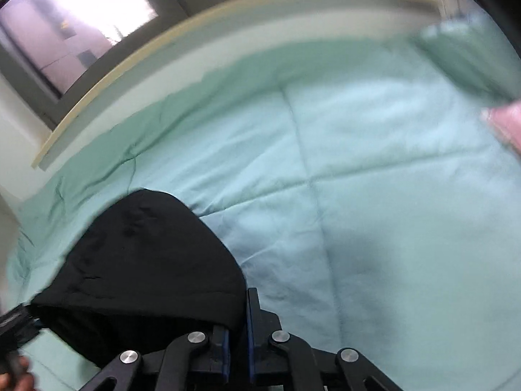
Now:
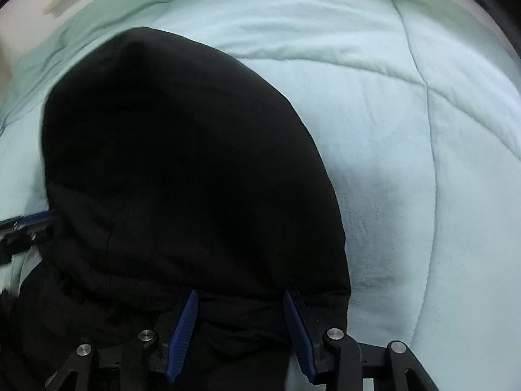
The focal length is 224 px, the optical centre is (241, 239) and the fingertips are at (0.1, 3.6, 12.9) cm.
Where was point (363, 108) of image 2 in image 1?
[271, 226]
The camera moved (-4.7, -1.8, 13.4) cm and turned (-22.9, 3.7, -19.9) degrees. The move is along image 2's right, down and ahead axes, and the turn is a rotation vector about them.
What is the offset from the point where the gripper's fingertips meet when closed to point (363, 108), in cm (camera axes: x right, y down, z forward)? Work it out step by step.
Same point in image 1: (271, 226)
Lens distortion: too large to triangulate
Estimated depth ≈ 12.7 cm
Right of the camera ≈ 9.1 cm
Down from the camera ≈ -9.8 cm
From the fingertips = (right, down, depth) − fingertips = (9.1, -9.8, 12.7) − (0.1, 3.6, 12.9) = (9.0, -13.4, -0.2) cm
Between the fingers? no
